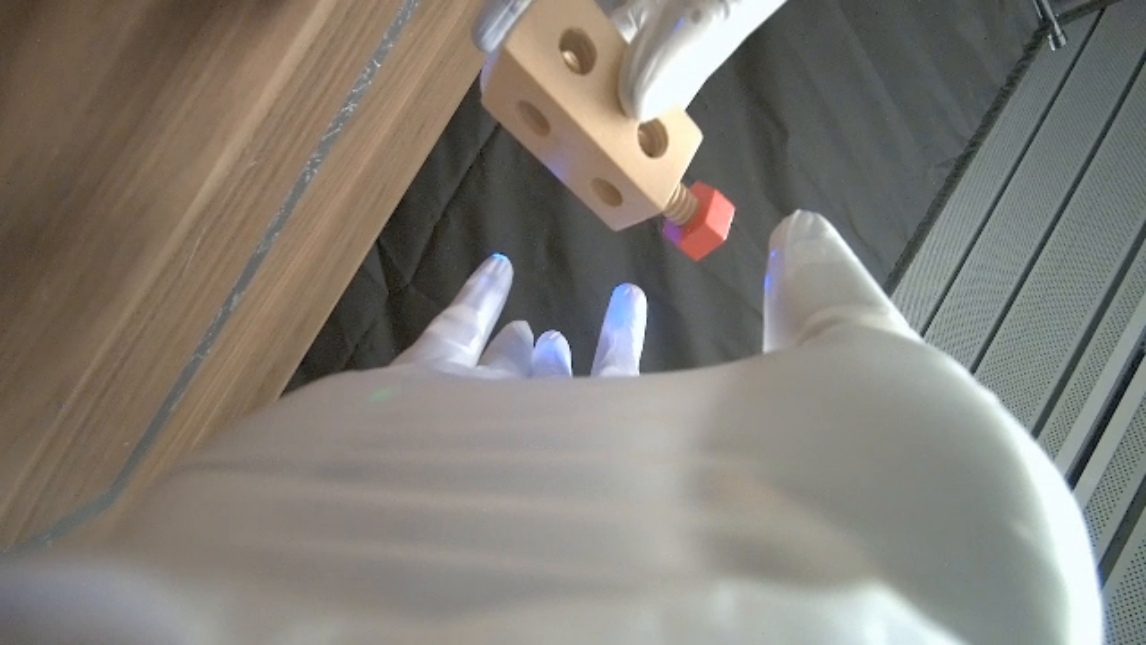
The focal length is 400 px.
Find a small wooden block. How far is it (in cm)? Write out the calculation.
Position in the image: (615, 158)
Edges: (514, 31), (676, 185)
Span in the image = sqrt((676 - 514)^2 + (185 - 31)^2) = 224 px
Physical span: about 5.7 cm
Depth = focal length * physical span / span in the image = 400 * 5.7 / 224 = 10.2 cm
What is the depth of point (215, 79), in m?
0.178
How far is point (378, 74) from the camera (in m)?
0.303
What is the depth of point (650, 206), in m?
0.121
